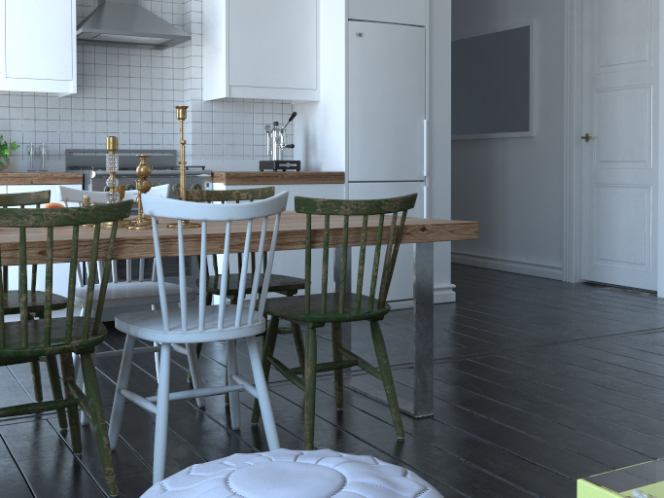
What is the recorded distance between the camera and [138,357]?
4164mm

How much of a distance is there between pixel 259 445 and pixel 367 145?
9.04 feet

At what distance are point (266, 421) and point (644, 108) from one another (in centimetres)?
443

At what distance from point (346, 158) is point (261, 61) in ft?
2.62

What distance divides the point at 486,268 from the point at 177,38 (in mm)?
3729

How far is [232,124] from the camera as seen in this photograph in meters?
5.58

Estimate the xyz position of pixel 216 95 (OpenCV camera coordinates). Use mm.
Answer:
(-719, -952, 5273)

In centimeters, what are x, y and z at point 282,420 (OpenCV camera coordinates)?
(-18, 62, 314)

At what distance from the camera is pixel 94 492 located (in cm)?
247

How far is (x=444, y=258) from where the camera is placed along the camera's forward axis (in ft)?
18.8

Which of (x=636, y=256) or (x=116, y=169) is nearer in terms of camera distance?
(x=116, y=169)

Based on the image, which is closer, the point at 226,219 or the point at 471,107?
the point at 226,219

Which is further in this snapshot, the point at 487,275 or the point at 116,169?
the point at 487,275

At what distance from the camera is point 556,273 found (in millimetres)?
6822

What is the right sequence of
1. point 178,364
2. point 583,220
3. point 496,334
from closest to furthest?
point 178,364 → point 496,334 → point 583,220

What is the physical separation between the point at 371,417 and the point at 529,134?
14.4 ft

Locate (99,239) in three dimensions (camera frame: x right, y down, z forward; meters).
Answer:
(-0.65, -0.03, 2.40)

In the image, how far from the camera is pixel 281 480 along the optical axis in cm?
150

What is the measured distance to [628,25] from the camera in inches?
241

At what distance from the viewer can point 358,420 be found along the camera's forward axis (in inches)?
124

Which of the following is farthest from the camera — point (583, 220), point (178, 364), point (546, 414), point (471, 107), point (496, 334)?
point (471, 107)

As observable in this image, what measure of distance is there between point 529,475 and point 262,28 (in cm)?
346

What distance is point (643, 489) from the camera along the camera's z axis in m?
7.54
